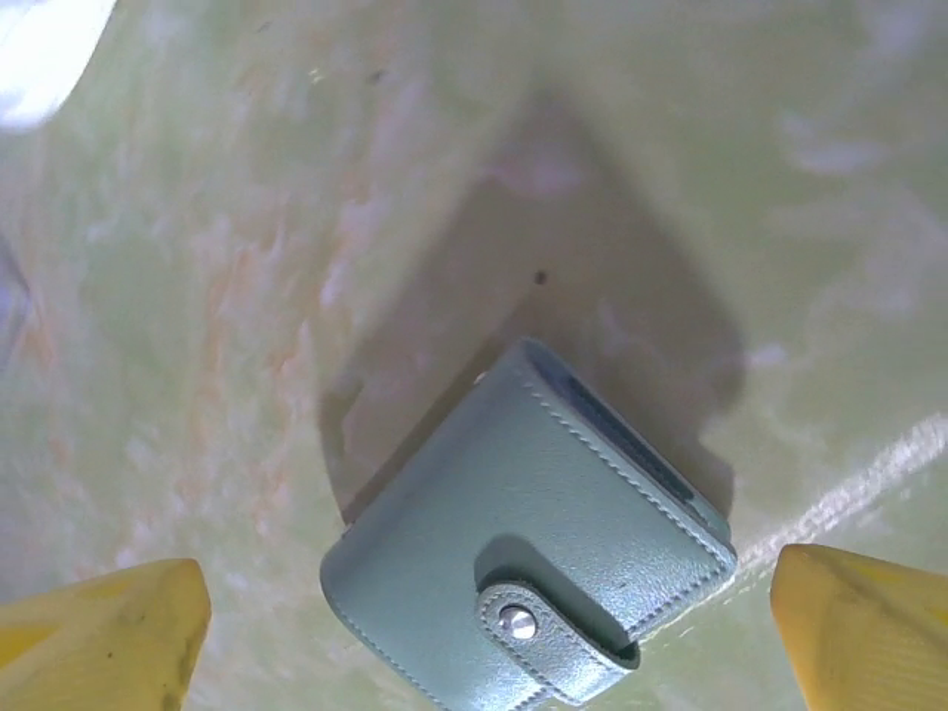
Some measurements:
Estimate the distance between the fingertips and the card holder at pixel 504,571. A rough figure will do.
My estimate: 0.06 metres.

